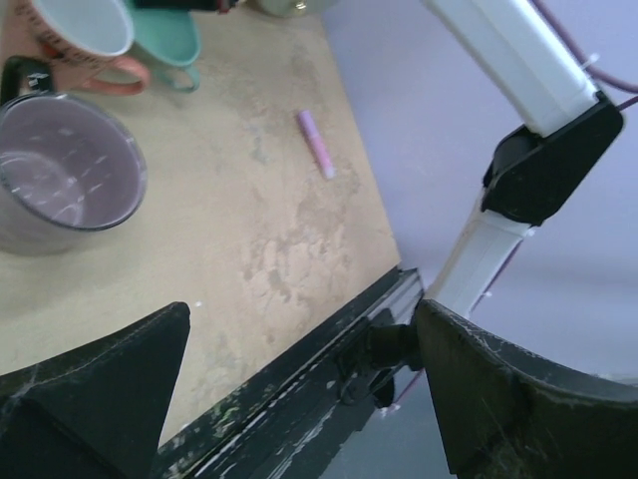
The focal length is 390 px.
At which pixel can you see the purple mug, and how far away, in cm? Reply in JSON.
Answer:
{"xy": [65, 170], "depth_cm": 30.3}

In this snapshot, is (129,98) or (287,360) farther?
(287,360)

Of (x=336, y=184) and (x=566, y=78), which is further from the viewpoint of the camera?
(x=336, y=184)

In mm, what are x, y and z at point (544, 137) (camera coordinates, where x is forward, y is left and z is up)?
(342, -196, 94)

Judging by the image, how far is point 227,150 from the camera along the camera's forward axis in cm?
48.0

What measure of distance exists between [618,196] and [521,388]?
75.5cm

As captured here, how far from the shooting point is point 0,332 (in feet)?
0.841

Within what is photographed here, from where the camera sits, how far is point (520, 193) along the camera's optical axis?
363 millimetres

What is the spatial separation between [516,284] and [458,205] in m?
0.198

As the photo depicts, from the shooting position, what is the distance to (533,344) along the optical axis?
0.782 meters

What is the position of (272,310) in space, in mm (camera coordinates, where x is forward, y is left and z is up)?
(477, 63, -83)

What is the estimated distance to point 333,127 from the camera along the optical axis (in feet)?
2.407

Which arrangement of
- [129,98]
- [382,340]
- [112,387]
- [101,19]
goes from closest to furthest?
[112,387], [101,19], [129,98], [382,340]

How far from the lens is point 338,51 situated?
2.757 ft

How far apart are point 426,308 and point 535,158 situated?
27.3 centimetres

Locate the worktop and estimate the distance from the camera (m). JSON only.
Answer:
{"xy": [269, 239], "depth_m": 0.503}

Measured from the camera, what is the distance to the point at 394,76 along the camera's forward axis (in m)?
0.797

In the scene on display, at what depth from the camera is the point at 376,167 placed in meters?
0.860

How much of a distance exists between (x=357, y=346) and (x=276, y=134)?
341 millimetres
